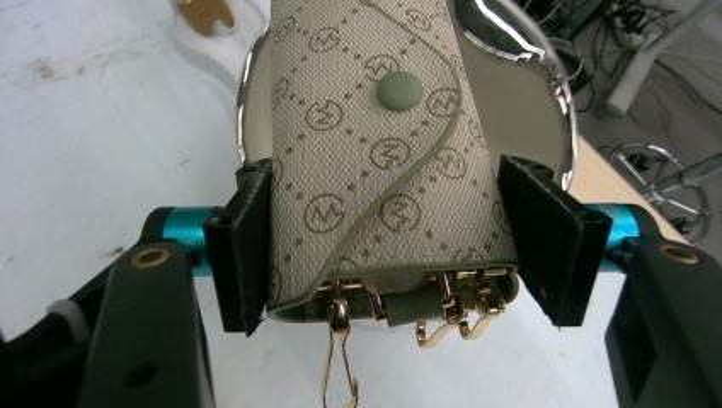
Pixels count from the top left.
Prompt: How far does the spot at (213, 374) sit from the spot at (223, 359)? [m] Just the number.
Response: 0.007

Prompt: How far is the spot at (699, 206) located from the spot at (462, 141)? [m] Just the number.
Response: 1.321

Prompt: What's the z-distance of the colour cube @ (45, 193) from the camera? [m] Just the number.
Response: Not in frame

Prompt: Find the monogrammed pouch. Give the pixel, then the depth in m.
Response: (375, 145), 0.091 m

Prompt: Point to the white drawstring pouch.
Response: White drawstring pouch not visible

